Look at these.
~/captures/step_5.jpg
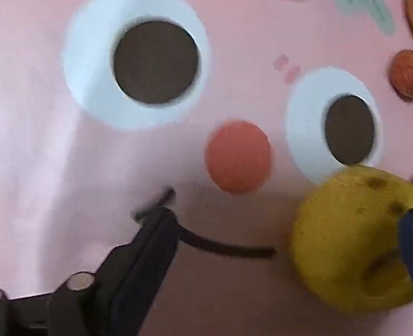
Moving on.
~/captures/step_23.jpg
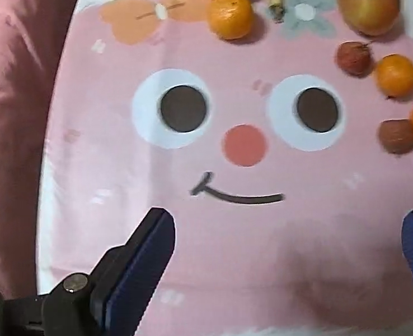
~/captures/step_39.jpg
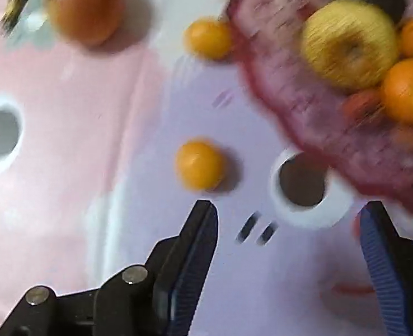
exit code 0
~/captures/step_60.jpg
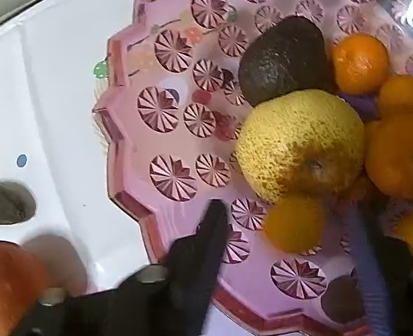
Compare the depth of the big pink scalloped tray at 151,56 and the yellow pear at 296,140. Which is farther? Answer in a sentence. The big pink scalloped tray is more distant.
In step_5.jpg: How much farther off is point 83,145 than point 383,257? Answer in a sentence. Point 83,145 is farther by 0.8 inches.
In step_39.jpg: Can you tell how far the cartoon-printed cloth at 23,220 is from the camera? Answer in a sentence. I'd estimate 9.3 inches.
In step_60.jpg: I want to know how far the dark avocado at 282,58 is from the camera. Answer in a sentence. It's 7.5 inches away.
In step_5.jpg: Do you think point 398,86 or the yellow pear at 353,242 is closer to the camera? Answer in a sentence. The yellow pear at 353,242 is the nearer one.
